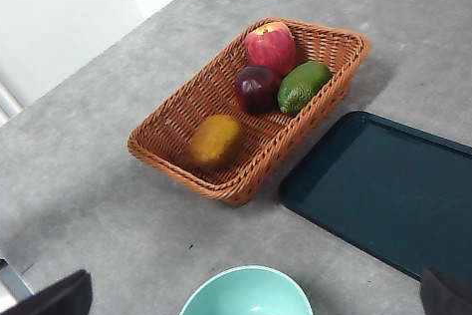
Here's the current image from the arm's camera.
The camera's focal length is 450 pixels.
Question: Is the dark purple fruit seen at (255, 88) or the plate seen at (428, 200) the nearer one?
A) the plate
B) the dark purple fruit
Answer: A)

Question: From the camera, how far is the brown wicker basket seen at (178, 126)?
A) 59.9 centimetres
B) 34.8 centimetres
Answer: A)

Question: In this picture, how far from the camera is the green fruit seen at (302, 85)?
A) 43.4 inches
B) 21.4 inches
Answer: B)

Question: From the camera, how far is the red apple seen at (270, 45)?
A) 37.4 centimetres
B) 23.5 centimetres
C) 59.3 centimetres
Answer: C)

